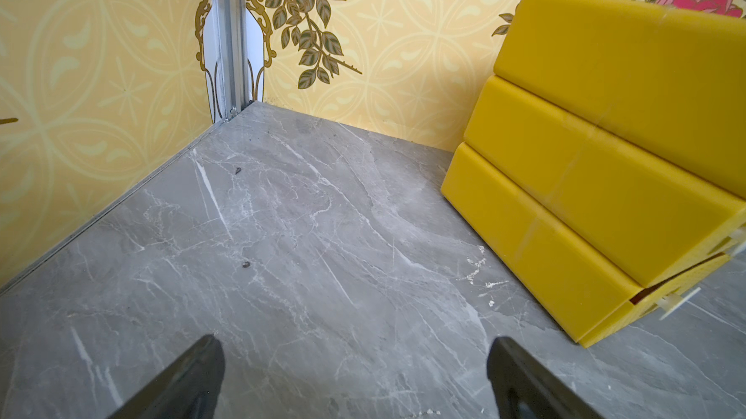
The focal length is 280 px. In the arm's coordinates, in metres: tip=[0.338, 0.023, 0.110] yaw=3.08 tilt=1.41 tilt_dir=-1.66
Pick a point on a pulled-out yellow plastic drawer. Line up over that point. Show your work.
Pulled-out yellow plastic drawer: pixel (657, 218)
Going straight down, the gripper lands: below the image
Error right in the image: about 0.202 m
Error up in the image: about 0.092 m
Image right, in the arm's axes = (cos(yaw), sin(yaw)) = (cos(3.08), sin(3.08)) = (-0.998, 0.062)
Image up, in the arm's axes = (-sin(yaw), cos(yaw)) = (-0.062, -0.998)
Move = error right * image right + error up * image up = 0.202 * (-0.998, 0.062) + 0.092 * (-0.062, -0.998) = (-0.207, -0.079) m
New position = tip + move = (0.338, 0.023) + (-0.207, -0.079) = (0.131, -0.056) m
Length of the move = sqrt((-0.207)^2 + (-0.079)^2) = 0.222 m
Lined up before the move (within 0.02 m)? 0.222 >= 0.02, so no
